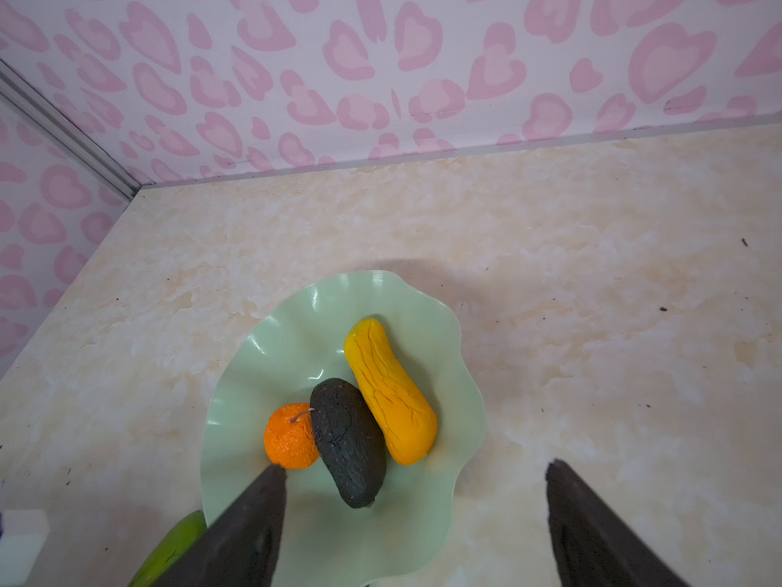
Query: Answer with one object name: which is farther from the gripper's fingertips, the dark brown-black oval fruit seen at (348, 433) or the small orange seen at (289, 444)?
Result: The small orange.
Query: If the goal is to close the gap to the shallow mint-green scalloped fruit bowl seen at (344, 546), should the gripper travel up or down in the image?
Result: Down.
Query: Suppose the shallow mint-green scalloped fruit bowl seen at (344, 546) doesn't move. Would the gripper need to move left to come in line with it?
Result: Yes.
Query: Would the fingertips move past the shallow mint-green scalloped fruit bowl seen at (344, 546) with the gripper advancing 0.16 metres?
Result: Yes.
